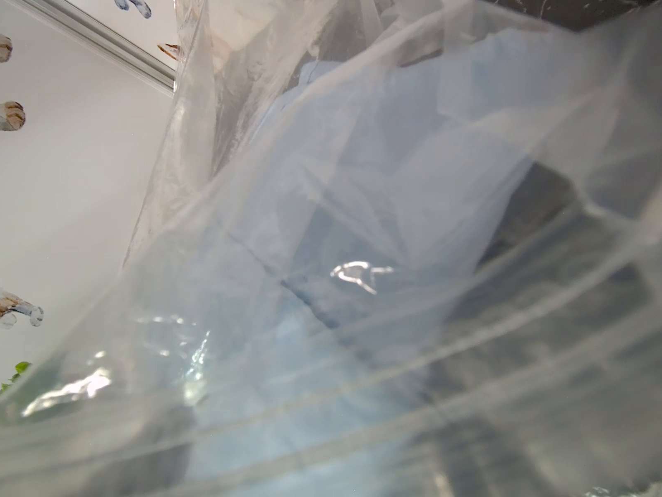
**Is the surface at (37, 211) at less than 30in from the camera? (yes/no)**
Yes

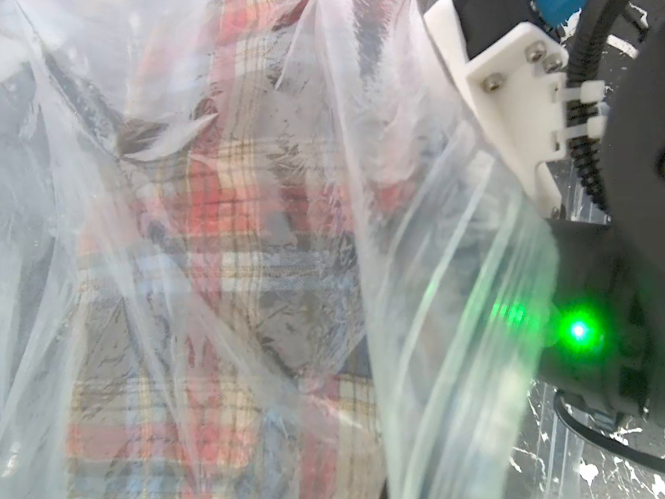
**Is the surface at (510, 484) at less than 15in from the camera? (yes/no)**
Yes

